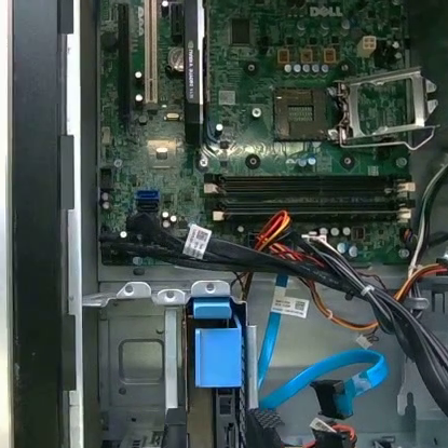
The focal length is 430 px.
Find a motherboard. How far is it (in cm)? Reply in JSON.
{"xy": [227, 113], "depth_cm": 34.1}
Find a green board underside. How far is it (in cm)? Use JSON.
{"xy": [133, 145], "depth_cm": 33.8}
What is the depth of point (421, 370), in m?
0.240
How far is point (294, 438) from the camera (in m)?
0.349
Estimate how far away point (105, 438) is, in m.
0.344
